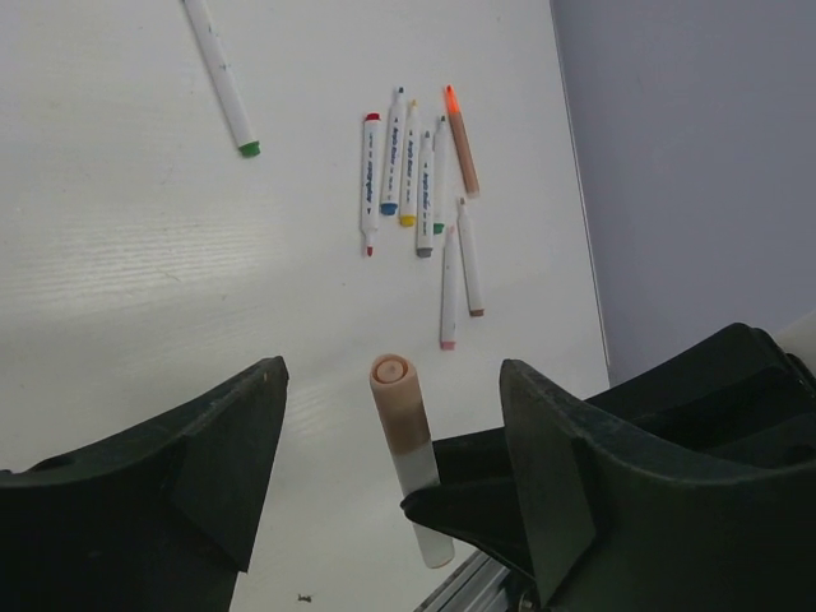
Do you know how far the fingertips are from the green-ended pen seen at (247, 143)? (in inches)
8.4 inches

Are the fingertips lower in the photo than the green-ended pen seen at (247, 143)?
yes

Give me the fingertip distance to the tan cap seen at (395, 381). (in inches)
0.6 inches

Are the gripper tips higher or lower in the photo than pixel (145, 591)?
higher

